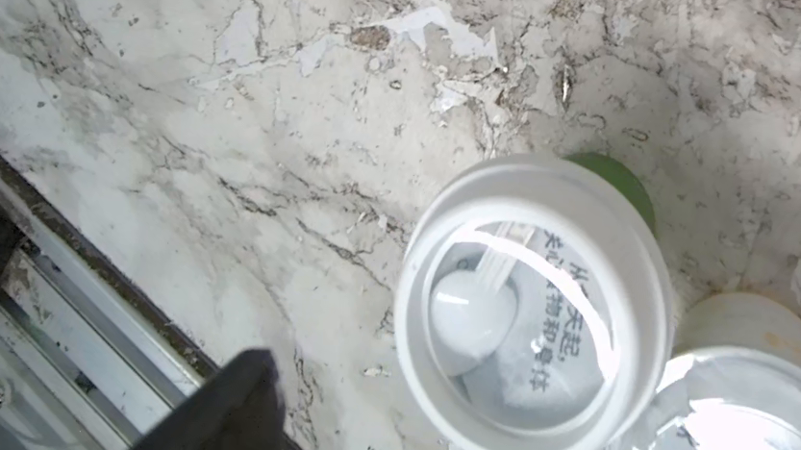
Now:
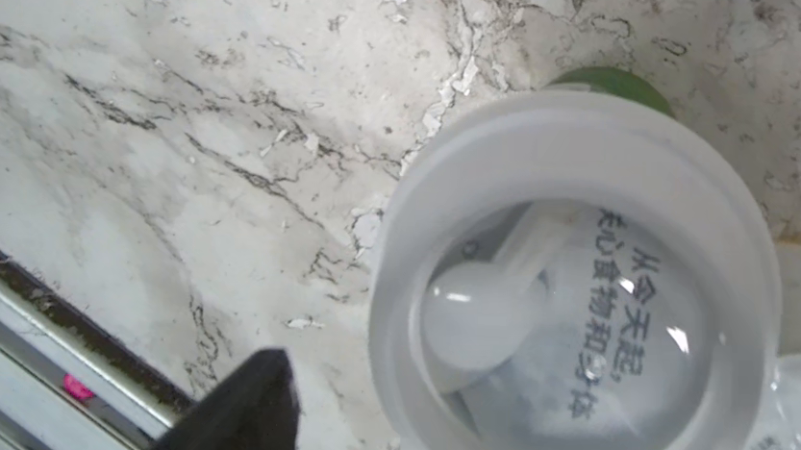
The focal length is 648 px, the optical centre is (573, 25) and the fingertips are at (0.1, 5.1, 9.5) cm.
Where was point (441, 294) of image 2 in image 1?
[444, 297]
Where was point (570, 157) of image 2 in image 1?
[521, 192]
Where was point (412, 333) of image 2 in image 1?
[425, 324]
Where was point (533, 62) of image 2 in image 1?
[537, 152]
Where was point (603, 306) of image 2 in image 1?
[554, 308]
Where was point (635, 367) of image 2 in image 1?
[573, 351]
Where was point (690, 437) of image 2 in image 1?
[604, 396]
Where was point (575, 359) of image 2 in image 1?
[536, 347]
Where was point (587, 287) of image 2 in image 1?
[543, 295]
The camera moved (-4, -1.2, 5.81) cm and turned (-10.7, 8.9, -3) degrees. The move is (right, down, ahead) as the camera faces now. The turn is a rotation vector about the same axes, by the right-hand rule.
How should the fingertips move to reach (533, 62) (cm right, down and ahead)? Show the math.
In image 1: (537, 152)
Lens distortion: small
Without the rotation = (537, 152) rotated by (10.7, -8.9, 3) degrees = (432, 26)
Shift in x = 432 − 533 = -101 px
Pixels from centre = 432 − 573 = -141 px
Depth = (focal length × move right − pixels from centre × move ahead) ÷ shift = (648 × (-4) − (-141) × 5.81) ÷ (-101) = (-2592 − (-819.21)) ÷ (-101) = -1772.79 ÷ (-101) = 17.6 cm
Right of the camera = (x − centre x) × depth ÷ focal length = (533 − 573) × 17.6 ÷ 648 = -1.1 cm
Down from the camera = (y − centre y) × depth ÷ focal length = (62 − 25) × 17.6 ÷ 648 = 1.0 cm
From the fingertips = (right, down, depth) − fingertips = (-1.1, 1.0, 17.6) − (0.1, 5.1, 9.5) = (-1.2, -4.1, 8.1) cm
Between the fingers? no
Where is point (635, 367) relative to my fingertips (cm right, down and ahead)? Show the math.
In image 1: (573, 351)
Lens distortion: small
Without the rotation = (573, 351) rotated by (10.7, -8.9, 3) degrees = (462, 211)
Shift in x = 462 − 635 = -173 px
Pixels from centre = 462 − 573 = -111 px
Depth = (focal length × move right − pixels from centre × move ahead) ÷ shift = (648 × (-4) − (-111) × 5.81) ÷ (-173) = (-2592 − (-644.91)) ÷ (-173) = -1947.09 ÷ (-173) = 11.3 cm
Right of the camera ≈ 1.1 cm
Down from the camera ≈ 5.5 cm
From the fingertips = (right, down, depth) − fingertips = (1.1, 5.5, 11.3) − (0.1, 5.1, 9.5) = (1.0, 0.4, 1.8) cm
Between the fingers? maybe
